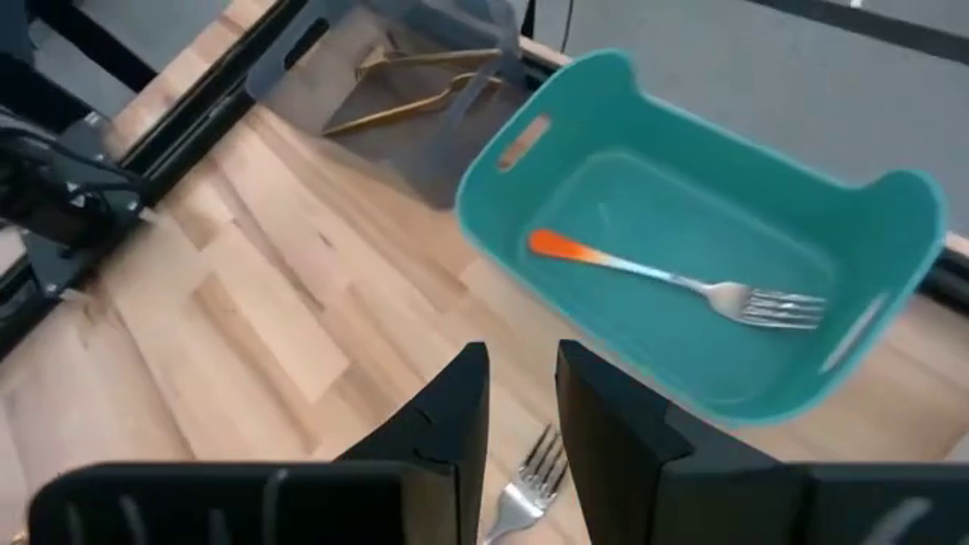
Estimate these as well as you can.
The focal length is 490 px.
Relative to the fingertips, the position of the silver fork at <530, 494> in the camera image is lower.
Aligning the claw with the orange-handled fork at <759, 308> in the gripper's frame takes 144 mm to the right and 57 mm down.
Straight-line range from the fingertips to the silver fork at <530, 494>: 204 mm.
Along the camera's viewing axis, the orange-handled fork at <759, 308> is 271 mm out.
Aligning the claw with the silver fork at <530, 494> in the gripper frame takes 18 mm to the right and 161 mm down.
